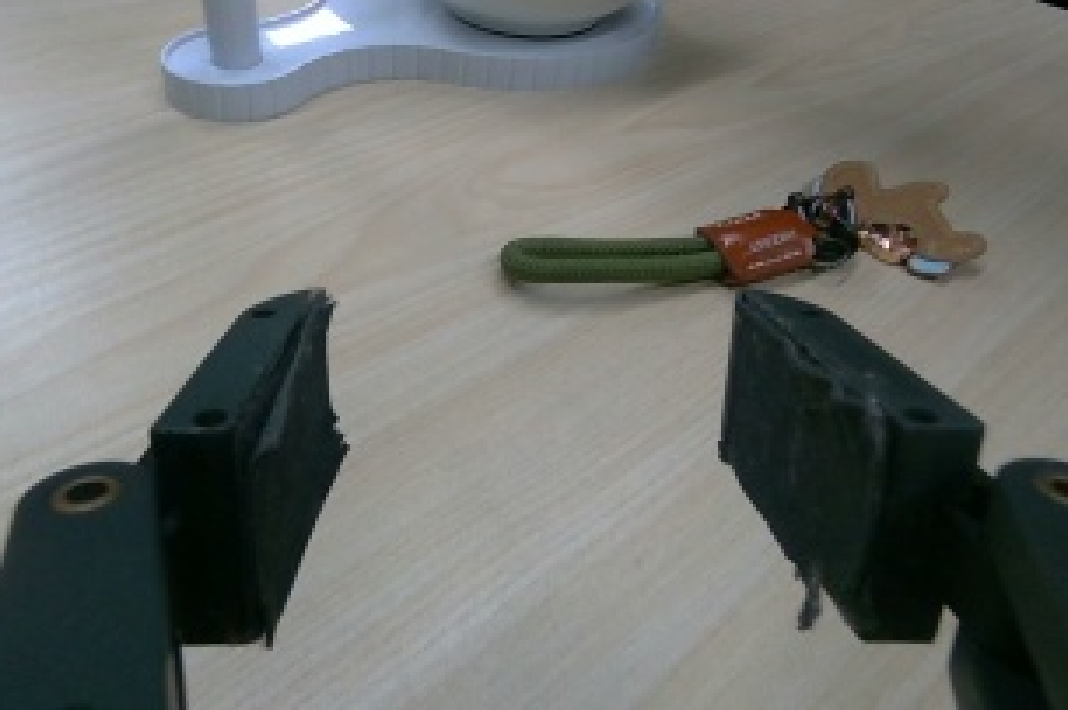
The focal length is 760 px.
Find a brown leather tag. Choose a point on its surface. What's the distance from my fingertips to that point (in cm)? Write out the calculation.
Where the fingertips would meet: pixel (537, 333), depth ≈ 11.2 cm
Brown leather tag: pixel (761, 239), depth ≈ 23.7 cm
Forward = object depth - fingertip depth = 23.7 - 11.2 = 12.5 cm
Right of the fingertips ≈ 8.2 cm
Down from the fingertips ≈ -2.2 cm
Total distance = √(forward² + right² + down²) = √(12.5² + 8.2² + (-2.2)²) = 15.1 cm
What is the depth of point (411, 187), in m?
0.27
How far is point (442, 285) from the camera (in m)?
0.23
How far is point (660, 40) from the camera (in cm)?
38.7
